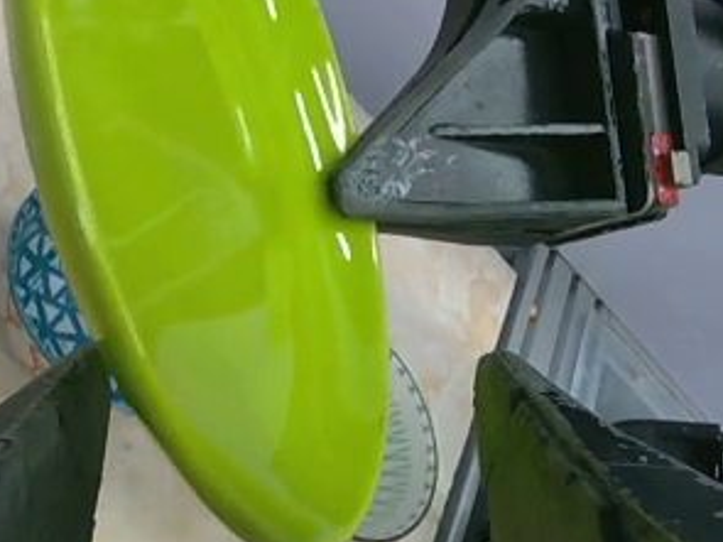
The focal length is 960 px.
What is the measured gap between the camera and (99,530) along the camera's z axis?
0.41m

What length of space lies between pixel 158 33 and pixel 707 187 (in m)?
0.62

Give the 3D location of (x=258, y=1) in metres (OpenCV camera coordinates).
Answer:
(-0.024, -0.063, 0.221)

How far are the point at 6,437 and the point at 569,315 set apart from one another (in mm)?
697

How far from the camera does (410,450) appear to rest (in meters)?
0.49

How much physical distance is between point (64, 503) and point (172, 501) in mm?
339

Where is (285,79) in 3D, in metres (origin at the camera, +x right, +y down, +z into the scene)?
(-0.019, -0.046, 0.230)

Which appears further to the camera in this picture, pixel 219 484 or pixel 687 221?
pixel 687 221

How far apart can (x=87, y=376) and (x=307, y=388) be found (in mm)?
78

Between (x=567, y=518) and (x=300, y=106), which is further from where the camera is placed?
(x=300, y=106)

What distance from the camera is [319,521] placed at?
0.17m

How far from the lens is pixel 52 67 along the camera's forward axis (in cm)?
10.7

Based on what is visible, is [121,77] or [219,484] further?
[121,77]

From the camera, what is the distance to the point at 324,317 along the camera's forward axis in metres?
0.22

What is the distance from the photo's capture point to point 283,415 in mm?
188

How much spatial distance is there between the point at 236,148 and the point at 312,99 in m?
0.03

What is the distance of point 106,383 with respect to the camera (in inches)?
5.42

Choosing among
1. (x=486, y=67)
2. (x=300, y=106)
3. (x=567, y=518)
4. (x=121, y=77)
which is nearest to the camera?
(x=567, y=518)

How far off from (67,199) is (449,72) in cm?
16.5

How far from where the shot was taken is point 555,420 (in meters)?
0.11

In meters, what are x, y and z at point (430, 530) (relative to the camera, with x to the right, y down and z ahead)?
(0.038, 0.148, 0.552)

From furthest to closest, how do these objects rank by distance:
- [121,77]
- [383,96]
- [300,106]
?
[383,96], [300,106], [121,77]

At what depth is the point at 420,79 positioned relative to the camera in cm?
25.6
